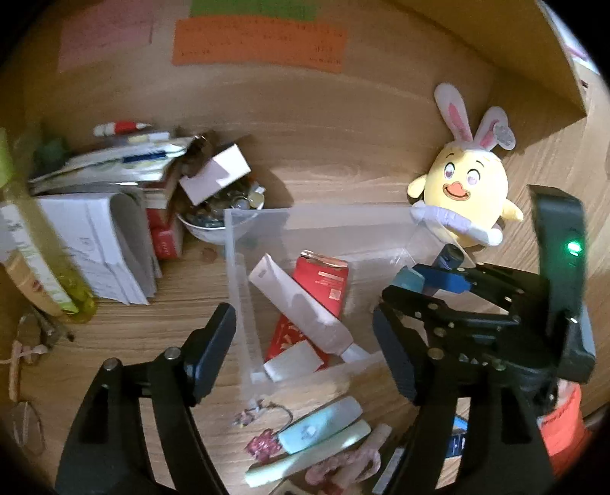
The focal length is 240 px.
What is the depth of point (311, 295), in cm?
22.4
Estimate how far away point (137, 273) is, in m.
0.175
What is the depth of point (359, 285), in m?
0.273
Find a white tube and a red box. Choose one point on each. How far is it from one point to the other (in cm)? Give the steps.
White tube: at (301, 308), depth ≈ 21.2 cm
Red box: at (324, 282), depth ≈ 23.1 cm
Offset across the image ≈ 3.2 cm
Depth offset = 23.1 - 21.2 = 1.9 cm
Straight-line distance = sqrt(offset across the image^2 + depth offset^2) = sqrt(3.2^2 + 1.9^2) = 3.7 cm
